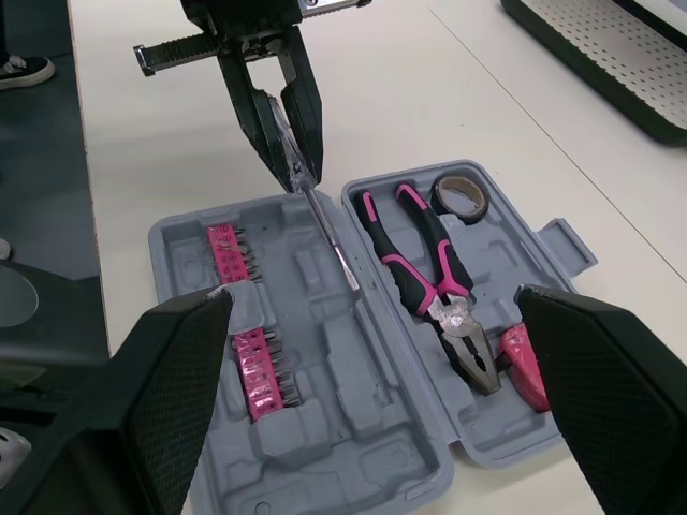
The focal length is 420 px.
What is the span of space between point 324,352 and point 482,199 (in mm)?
166

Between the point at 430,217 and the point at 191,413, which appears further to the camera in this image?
the point at 430,217

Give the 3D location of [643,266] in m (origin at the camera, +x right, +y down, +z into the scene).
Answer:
(0.237, 0.003, 0.328)

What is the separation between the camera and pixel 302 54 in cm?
20.5

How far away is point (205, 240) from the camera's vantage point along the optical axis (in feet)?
0.88

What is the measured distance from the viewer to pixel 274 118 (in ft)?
0.67

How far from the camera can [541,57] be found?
0.50 m

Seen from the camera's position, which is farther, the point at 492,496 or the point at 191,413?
the point at 492,496

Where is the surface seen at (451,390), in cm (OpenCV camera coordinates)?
(5.7, 6.8, 22.2)

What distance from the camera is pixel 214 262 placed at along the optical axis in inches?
10.09

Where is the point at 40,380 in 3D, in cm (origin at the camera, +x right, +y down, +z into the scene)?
(-23.8, 9.3, 32.7)

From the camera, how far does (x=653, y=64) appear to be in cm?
49.6

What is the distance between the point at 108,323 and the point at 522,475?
0.24m

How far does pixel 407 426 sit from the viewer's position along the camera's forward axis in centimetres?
21.7

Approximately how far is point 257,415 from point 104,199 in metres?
0.19

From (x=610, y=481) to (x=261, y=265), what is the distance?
8.71 inches

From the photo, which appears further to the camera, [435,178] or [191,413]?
[435,178]

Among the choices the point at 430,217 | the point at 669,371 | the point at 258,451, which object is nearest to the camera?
the point at 669,371

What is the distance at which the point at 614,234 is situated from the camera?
1.128 feet

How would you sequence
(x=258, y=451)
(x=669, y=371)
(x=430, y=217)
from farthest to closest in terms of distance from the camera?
(x=430, y=217) → (x=258, y=451) → (x=669, y=371)

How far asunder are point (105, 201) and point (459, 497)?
11.35 inches

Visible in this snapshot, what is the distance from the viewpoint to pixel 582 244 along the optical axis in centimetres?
27.3

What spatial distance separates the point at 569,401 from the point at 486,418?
0.534 feet
